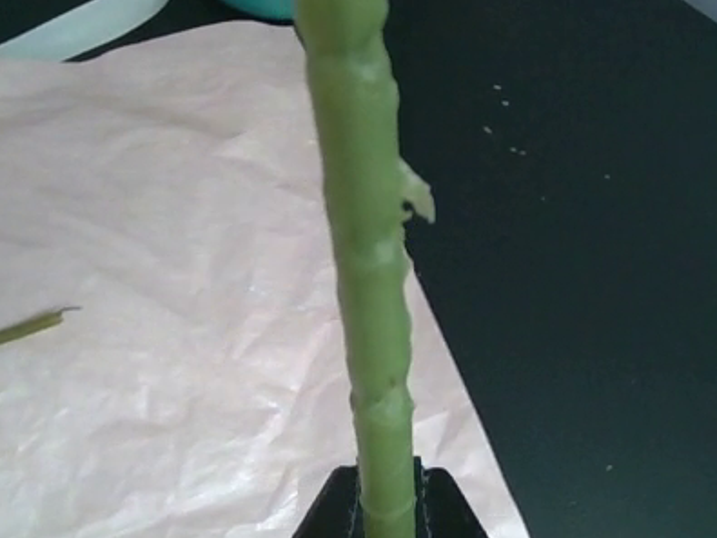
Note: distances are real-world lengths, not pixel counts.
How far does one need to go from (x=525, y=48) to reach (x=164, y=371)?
13.49 inches

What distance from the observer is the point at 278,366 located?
1.133 feet

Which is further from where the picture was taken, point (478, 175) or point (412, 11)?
point (412, 11)

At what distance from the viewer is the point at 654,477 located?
369 mm

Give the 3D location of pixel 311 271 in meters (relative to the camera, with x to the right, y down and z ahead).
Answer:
(-0.024, 0.001, 0.370)

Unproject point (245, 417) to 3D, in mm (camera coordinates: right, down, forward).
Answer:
(-52, 68, 331)

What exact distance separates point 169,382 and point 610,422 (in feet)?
0.755

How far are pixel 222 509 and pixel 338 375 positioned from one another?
82 millimetres

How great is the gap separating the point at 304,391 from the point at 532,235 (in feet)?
0.571

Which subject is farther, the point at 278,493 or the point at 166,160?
the point at 166,160

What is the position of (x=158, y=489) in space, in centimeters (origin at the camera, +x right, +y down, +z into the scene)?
(-8.5, 9.5, 30.9)

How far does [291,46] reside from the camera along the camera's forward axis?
1.428ft

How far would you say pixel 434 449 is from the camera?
344 mm

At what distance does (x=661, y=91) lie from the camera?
0.521 m

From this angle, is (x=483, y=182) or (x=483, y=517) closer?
(x=483, y=517)

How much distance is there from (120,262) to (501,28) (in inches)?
12.76

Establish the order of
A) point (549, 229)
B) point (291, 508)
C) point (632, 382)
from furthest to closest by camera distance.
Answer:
point (549, 229)
point (632, 382)
point (291, 508)

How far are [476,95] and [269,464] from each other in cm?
27.8

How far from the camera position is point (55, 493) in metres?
0.298

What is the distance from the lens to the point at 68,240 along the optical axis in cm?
34.0

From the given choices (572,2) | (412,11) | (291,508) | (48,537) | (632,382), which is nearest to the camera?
(48,537)

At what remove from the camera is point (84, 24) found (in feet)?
1.356

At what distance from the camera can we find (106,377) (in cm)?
32.0
